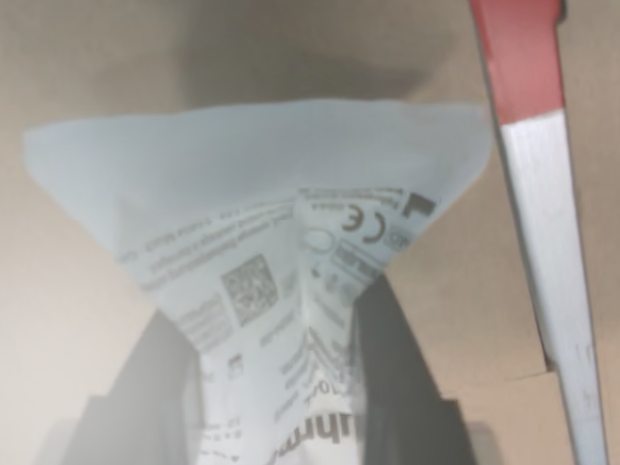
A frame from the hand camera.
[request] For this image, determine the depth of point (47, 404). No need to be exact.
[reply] 174 mm
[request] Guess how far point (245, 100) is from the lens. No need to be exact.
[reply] 115 mm
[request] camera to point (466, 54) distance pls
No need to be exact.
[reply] 110 mm
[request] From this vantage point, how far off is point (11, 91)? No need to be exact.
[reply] 114 mm
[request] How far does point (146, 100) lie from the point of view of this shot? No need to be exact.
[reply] 115 mm
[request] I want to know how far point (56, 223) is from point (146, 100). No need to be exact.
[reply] 37 mm
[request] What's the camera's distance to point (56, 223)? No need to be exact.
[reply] 133 mm
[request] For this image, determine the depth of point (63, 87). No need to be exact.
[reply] 114 mm
